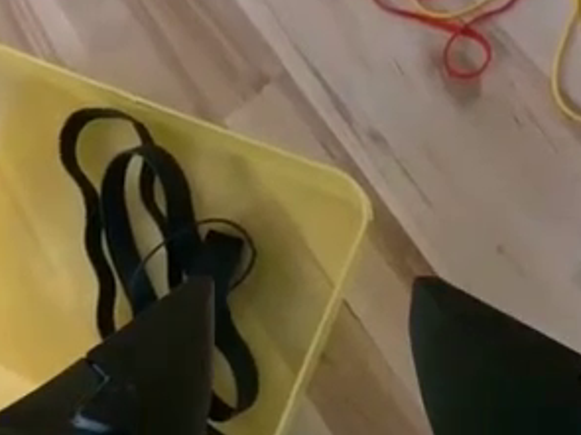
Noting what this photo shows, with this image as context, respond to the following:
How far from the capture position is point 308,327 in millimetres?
328

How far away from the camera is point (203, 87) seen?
1.147 feet

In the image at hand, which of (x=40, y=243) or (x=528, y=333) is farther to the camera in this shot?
(x=40, y=243)

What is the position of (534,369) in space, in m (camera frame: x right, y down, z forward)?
(0.028, 0.017, 0.074)

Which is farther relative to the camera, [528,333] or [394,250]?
[394,250]

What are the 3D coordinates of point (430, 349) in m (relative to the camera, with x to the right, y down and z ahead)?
(0.021, 0.020, 0.097)

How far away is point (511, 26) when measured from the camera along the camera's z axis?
309 mm

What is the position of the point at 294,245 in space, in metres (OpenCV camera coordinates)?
(0.002, 0.014, 0.332)

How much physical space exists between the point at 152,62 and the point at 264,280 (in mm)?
140

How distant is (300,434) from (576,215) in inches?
6.70

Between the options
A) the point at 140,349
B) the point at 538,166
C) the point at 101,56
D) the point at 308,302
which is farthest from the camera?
the point at 101,56

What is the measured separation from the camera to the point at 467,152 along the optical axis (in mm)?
311

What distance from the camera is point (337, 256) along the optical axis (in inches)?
12.81

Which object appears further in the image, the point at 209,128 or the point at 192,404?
the point at 209,128

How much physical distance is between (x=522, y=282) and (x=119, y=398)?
26.9 centimetres

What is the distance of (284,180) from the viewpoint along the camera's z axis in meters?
0.335

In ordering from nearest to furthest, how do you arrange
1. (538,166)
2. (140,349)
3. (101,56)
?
1. (140,349)
2. (538,166)
3. (101,56)

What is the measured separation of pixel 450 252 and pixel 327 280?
62 mm

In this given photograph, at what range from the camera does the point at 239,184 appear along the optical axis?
1.119 ft

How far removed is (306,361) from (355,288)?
0.143 feet

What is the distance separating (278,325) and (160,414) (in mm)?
265

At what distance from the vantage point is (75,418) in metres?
0.061

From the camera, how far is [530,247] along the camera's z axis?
0.302 m
